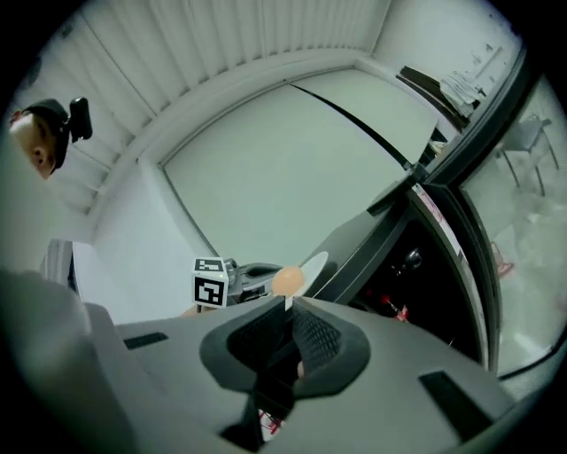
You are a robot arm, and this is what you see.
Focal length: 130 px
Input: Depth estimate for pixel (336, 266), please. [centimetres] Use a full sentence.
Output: The depth of pixel (336, 266) is 15.6 cm.
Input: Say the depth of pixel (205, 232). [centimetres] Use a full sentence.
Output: Measured from the camera, pixel (205, 232) is 83.3 cm away.
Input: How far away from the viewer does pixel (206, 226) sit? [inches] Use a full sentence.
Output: From where the picture was taken, pixel (206, 226) is about 33.2 in away.
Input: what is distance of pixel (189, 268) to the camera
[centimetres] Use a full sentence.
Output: In camera coordinates, pixel (189, 268) has a depth of 62.8 cm.
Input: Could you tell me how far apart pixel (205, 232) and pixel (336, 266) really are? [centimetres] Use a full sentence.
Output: The 3D distance between pixel (205, 232) and pixel (336, 266) comes to 90.9 cm.
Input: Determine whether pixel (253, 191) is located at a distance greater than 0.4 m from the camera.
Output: yes
